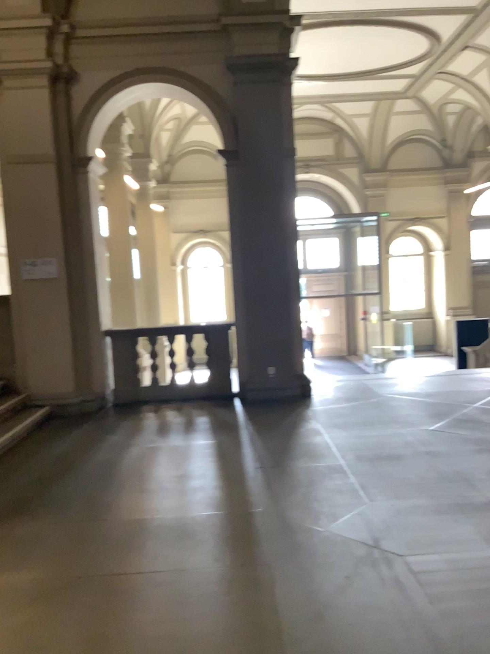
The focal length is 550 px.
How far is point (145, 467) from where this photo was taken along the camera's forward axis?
4633mm

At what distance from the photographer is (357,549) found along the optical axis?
3080 millimetres

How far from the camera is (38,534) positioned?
11.5 ft

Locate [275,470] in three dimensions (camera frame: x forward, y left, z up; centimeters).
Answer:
(441, -26, -121)

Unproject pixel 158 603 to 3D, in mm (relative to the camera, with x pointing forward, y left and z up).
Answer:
(2676, 418, -1382)

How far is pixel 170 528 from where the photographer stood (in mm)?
3473

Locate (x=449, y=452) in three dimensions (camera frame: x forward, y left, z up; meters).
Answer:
(4.54, -1.70, -1.10)

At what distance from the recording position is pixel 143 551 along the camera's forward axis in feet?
10.5

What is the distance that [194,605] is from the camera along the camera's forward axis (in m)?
2.64

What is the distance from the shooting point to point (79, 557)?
317 centimetres

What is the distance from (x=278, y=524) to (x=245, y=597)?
805mm

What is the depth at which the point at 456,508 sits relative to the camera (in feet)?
11.6

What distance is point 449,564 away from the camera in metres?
2.88

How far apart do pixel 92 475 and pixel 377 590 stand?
2632mm
